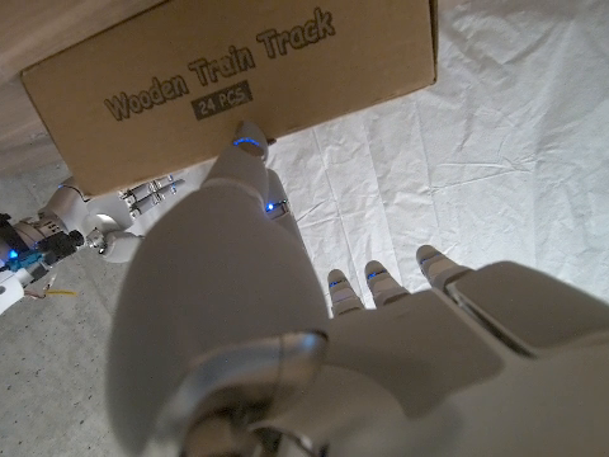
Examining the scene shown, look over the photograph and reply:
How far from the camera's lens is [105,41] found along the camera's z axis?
0.135 metres

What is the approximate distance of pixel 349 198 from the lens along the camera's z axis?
76.0 cm

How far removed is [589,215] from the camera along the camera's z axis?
658 mm

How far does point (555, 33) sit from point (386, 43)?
2.123 ft

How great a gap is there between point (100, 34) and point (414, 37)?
0.479ft

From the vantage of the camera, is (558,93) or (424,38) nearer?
(424,38)

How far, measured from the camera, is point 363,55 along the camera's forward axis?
134 millimetres

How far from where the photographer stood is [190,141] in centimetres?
15.0

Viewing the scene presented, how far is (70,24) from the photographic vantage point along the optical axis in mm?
118

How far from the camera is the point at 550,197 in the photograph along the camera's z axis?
65.9cm

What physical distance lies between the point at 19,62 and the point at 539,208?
0.864 m

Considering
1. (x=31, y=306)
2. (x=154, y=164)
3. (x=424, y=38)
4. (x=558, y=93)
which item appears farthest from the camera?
(x=31, y=306)

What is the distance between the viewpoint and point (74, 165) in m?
0.157

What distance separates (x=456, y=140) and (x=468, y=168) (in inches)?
2.68

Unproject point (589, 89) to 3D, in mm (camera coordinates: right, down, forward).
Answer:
(536, -240, 572)

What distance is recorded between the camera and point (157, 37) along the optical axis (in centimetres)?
13.3

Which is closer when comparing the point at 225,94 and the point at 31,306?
the point at 225,94

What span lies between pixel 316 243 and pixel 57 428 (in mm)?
807

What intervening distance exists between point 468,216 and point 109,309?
1.067m

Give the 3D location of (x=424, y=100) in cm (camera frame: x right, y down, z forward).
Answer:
(26.0, -25.5, 64.3)

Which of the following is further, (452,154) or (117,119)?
(452,154)

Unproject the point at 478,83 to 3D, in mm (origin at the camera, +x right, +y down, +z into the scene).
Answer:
(355, -272, 609)

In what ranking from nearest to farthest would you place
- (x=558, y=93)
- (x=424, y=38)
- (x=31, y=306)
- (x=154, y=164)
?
(x=424, y=38)
(x=154, y=164)
(x=558, y=93)
(x=31, y=306)
